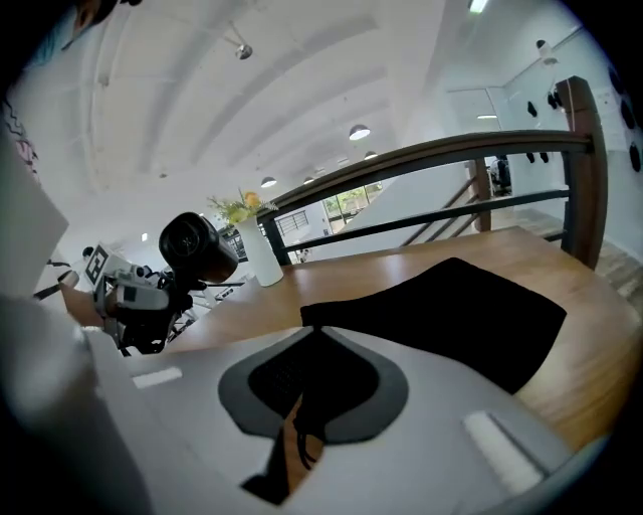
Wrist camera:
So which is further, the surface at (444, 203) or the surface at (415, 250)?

The surface at (444, 203)

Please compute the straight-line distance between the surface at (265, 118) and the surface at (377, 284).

Approximately 3893 mm

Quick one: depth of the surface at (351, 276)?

Approximately 396 mm

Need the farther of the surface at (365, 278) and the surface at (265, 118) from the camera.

The surface at (265, 118)

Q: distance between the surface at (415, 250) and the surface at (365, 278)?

Approximately 174 mm

